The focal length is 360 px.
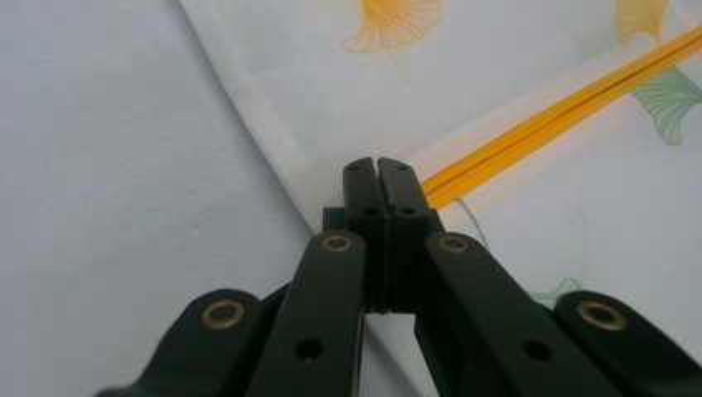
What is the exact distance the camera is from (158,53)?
0.400 feet

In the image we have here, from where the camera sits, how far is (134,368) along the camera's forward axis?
98 mm

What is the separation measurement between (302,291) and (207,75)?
96mm

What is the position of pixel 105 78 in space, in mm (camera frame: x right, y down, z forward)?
(-80, -39, 116)

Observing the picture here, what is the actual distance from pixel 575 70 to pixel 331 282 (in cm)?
16.7

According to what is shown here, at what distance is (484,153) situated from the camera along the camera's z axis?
0.450 ft

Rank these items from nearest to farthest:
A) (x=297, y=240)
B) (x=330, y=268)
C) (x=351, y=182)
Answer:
(x=330, y=268) → (x=351, y=182) → (x=297, y=240)

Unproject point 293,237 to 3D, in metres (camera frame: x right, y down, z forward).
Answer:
(-0.019, 0.013, 0.117)

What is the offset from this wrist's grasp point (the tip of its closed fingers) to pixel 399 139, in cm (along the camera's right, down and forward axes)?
(1.3, -1.7, 2.4)

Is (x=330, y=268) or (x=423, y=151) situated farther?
(x=423, y=151)

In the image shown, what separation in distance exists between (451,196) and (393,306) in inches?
2.15

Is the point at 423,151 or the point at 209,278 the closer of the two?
the point at 209,278

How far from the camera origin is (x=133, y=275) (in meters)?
0.10

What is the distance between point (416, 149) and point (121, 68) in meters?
0.10

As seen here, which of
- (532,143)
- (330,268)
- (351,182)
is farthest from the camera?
(532,143)

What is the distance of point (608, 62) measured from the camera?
0.17 meters

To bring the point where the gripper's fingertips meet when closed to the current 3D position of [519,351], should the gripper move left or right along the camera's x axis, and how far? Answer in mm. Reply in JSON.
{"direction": "right", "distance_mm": 18}

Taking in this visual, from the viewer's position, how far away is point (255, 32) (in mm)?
135

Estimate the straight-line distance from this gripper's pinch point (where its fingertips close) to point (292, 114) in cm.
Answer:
4.3

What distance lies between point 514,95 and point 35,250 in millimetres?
179

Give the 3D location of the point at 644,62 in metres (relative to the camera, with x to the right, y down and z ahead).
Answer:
(0.144, -0.067, 0.175)

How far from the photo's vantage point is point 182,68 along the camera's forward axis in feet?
0.40

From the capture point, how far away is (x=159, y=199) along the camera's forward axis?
11.2 cm

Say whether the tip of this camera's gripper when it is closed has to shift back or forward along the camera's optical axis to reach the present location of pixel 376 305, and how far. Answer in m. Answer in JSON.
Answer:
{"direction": "back", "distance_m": 0.023}

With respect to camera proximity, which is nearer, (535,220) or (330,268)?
(330,268)

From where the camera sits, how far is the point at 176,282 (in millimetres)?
106

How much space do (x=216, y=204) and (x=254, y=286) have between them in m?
0.03
